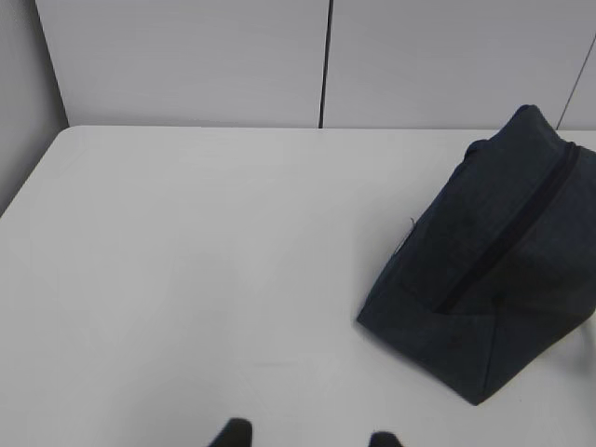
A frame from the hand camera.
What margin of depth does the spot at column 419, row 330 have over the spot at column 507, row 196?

2.5 inches.

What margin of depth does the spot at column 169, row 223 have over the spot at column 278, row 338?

5.0 inches.

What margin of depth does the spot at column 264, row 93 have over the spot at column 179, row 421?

14.5 inches.

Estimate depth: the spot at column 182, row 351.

16.9 inches.

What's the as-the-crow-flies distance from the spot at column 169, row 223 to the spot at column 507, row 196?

15.5 inches.

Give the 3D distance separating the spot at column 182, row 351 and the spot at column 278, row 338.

3.6 inches.

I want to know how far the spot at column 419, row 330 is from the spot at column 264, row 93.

18.9 inches.

